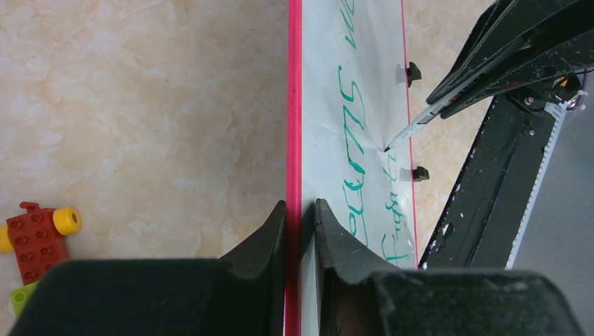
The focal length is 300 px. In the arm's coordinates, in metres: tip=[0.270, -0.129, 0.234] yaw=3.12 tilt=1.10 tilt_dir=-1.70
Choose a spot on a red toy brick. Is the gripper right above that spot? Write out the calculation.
Red toy brick: pixel (38, 241)
Spot straight below the gripper: (302, 207)
Gap right in the picture ≈ -0.210 m
Gap up in the picture ≈ -0.020 m
Picture right, in the arm's axes = (cos(yaw), sin(yaw)) = (cos(3.12), sin(3.12)) = (-1.000, 0.022)
Picture up, in the arm's axes = (-sin(yaw), cos(yaw)) = (-0.022, -1.000)
Move = gap right × picture right + gap up × picture up = -0.210 × (-1.000, 0.022) + (-0.020) × (-0.022, -1.000) = (0.210, 0.015) m
New position = tip + move = (0.270, -0.129) + (0.210, 0.015) = (0.480, -0.114) m
Distance to move = √(0.210² + 0.015²) = 0.211 m
Lined up (within 0.02 m)? 0.211 ≥ 0.02, so no
